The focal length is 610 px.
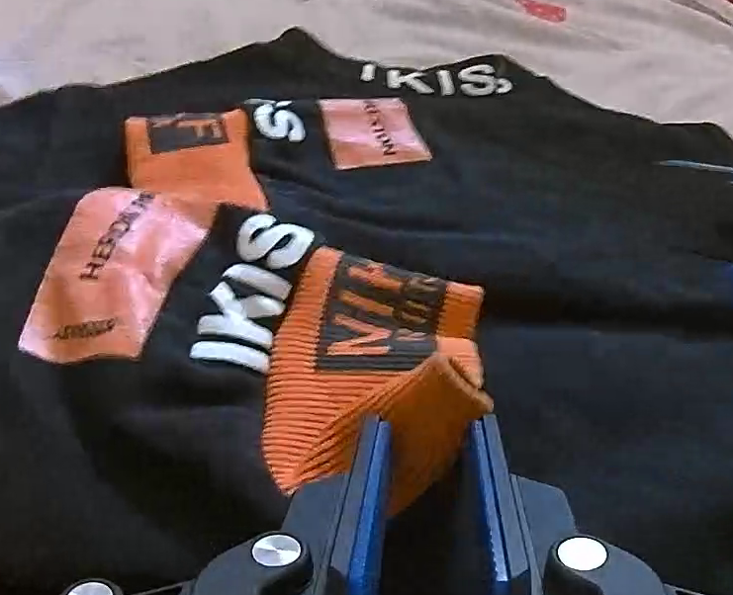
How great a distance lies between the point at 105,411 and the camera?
135mm

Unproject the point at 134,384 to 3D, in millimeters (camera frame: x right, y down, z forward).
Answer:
(-56, 21, 138)

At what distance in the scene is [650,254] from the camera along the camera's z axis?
0.802ft

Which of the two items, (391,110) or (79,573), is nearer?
(79,573)

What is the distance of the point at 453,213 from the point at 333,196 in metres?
0.047

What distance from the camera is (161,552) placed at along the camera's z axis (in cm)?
12.1

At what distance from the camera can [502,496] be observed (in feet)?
0.296

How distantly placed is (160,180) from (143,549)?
132 millimetres

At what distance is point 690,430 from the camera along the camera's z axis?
18.1cm

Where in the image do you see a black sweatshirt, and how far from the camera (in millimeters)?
[628, 403], 187 millimeters

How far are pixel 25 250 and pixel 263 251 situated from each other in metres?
0.076

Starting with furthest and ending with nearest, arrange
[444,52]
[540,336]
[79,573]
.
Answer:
[444,52] → [540,336] → [79,573]

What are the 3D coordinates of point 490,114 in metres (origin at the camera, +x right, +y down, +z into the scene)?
(0.062, -0.094, 0.296)

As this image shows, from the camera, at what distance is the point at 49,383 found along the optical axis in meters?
0.139

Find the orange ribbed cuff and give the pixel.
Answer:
[371, 374]

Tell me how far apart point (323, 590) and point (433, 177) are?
20.0 centimetres

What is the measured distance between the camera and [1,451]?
0.402ft

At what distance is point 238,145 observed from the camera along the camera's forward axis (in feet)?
0.746

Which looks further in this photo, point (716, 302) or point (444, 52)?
point (444, 52)
